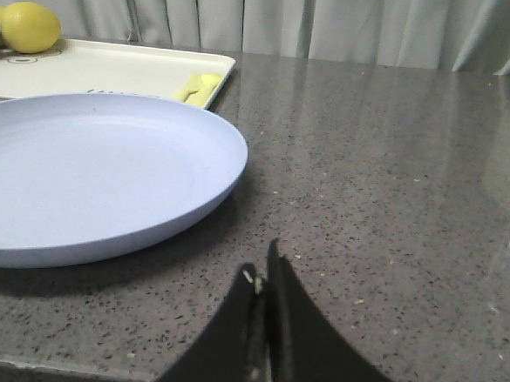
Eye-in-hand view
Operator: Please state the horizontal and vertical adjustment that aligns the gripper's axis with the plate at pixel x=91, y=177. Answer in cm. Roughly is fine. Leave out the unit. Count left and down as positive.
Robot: [+12, +4]
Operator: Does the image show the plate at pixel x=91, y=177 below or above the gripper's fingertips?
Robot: above
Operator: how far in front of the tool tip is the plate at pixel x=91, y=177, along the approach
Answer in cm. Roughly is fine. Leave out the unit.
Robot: 19
